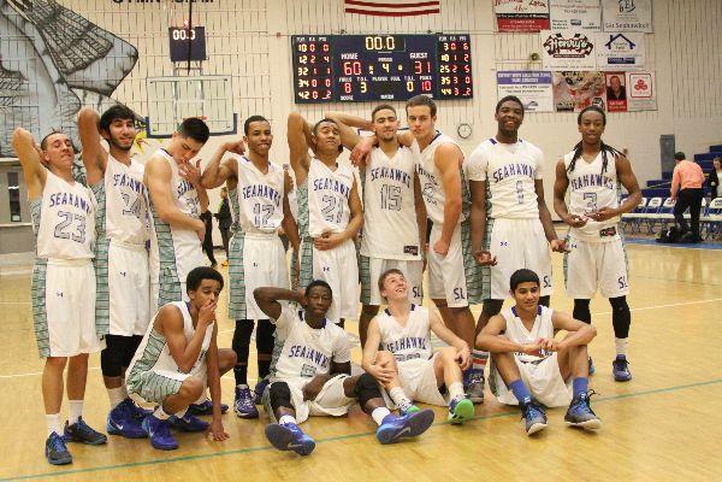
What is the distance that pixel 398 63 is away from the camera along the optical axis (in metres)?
18.2

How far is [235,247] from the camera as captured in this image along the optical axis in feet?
17.4

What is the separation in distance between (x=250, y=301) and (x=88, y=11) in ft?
45.4

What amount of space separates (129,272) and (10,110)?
13.2 meters

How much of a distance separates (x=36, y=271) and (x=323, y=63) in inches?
558

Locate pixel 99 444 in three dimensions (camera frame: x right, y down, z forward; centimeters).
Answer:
(-148, 114, 458)

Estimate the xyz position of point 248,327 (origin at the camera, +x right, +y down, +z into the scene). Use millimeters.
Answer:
(-739, 565, 5336)

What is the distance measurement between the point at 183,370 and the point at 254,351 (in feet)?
9.00

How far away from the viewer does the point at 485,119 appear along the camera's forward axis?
63.9 ft

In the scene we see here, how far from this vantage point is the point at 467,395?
512 centimetres

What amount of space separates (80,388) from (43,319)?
534 mm

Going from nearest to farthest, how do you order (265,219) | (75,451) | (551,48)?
(75,451) < (265,219) < (551,48)

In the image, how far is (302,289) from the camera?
5246 mm

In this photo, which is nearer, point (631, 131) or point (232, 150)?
point (232, 150)

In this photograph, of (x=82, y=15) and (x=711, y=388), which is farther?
(x=82, y=15)

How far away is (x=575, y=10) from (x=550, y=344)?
1735 centimetres

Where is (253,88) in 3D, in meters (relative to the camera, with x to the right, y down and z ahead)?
(-2.37, -3.35, 17.91)

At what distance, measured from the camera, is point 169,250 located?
4.96 metres

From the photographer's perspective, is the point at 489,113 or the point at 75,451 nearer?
the point at 75,451

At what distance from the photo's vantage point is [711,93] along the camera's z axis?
21203 millimetres

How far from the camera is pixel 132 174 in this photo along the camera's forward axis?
4902mm

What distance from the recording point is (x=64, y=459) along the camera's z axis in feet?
13.8

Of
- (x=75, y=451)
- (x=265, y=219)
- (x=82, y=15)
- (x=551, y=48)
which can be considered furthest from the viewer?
(x=551, y=48)
